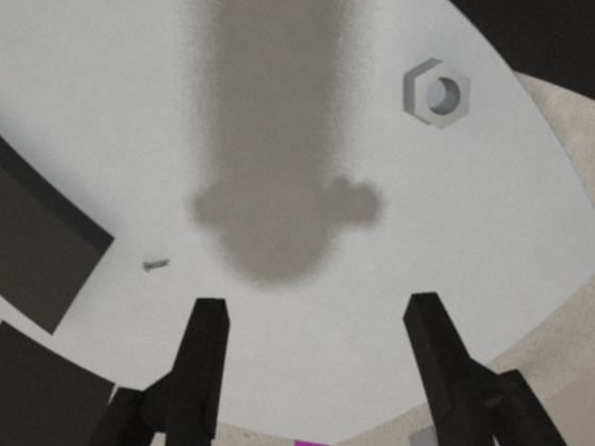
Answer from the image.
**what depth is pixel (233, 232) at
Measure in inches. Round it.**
10 in.

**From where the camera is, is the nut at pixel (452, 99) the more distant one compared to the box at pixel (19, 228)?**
No.

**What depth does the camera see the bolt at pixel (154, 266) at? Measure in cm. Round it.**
26 cm.

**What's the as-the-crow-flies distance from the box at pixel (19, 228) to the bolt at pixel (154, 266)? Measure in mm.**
141 mm.

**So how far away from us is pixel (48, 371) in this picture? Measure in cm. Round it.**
133 cm.

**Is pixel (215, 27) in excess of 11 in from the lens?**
No.

